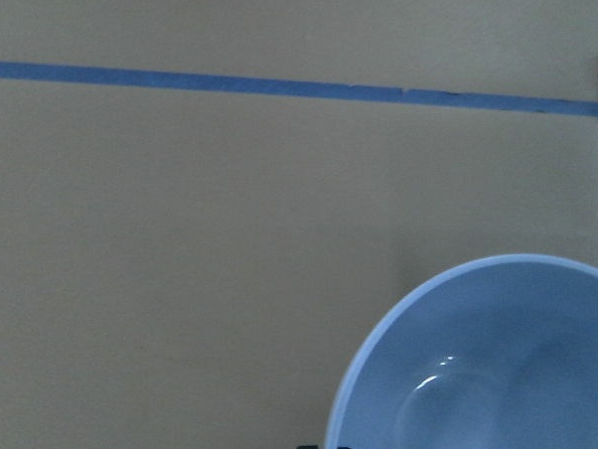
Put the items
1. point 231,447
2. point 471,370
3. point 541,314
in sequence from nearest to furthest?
point 541,314 → point 471,370 → point 231,447

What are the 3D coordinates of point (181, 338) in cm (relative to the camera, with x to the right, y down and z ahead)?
(-6.2, 6.0, 24.3)

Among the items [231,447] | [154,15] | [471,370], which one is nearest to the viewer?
[471,370]

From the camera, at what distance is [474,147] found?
281mm

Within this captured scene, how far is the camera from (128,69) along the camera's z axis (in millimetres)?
262

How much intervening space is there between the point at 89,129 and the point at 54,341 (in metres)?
0.115

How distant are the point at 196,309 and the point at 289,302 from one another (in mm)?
50

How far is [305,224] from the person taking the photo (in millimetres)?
261

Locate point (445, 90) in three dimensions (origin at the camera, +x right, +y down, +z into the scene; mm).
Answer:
(90, -82, 284)

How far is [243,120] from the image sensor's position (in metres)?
0.266

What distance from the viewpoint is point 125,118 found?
0.257m

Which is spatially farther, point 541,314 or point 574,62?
point 574,62

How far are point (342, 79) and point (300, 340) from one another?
0.505 feet

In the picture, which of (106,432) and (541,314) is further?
(106,432)

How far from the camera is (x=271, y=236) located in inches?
10.12

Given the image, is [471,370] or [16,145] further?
[16,145]

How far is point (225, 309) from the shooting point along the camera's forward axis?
248mm

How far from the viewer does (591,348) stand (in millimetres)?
190

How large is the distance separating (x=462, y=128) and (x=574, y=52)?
0.098m

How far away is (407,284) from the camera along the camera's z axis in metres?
0.262

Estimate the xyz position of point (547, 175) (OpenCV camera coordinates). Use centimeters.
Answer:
(15.2, -3.0, 28.4)

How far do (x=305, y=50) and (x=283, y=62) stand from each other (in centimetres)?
1.6
